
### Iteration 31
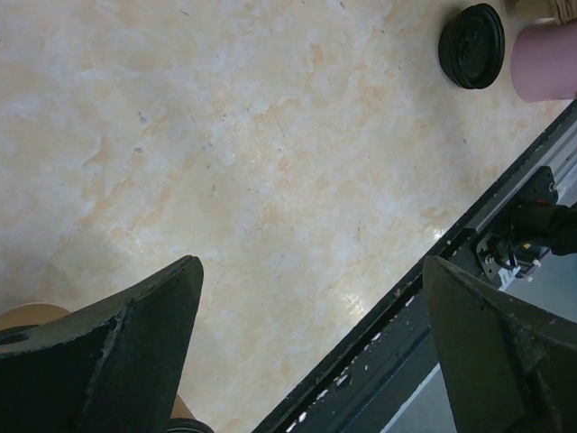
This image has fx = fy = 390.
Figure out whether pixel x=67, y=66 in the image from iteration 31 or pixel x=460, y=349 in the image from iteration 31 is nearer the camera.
Comparing how far pixel x=460, y=349 in the image from iteration 31 and pixel x=67, y=66 in the image from iteration 31 are from the camera, the nearer is pixel x=460, y=349 in the image from iteration 31.

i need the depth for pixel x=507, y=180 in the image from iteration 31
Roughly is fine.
Measured from the camera, pixel x=507, y=180 in the image from iteration 31 is 55 cm away.


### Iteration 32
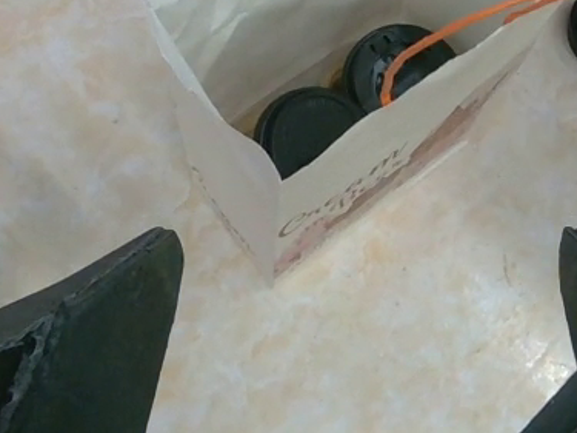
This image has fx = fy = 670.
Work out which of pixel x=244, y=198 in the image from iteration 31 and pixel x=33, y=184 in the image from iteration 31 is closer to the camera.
Of pixel x=244, y=198 in the image from iteration 31 and pixel x=33, y=184 in the image from iteration 31, the one in front from the camera's view is pixel x=33, y=184 in the image from iteration 31.

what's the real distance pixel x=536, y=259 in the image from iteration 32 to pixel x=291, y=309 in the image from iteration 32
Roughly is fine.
The direct distance between pixel x=536, y=259 in the image from iteration 32 and pixel x=291, y=309 in the image from iteration 32 works out to 21 cm.

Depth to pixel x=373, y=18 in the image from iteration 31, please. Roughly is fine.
Along the camera's viewing axis, pixel x=373, y=18 in the image from iteration 31 is 40 cm out.

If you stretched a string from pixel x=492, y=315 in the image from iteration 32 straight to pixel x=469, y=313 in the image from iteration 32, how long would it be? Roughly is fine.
distance from pixel x=492, y=315 in the image from iteration 32 to pixel x=469, y=313 in the image from iteration 32 is roughly 2 cm

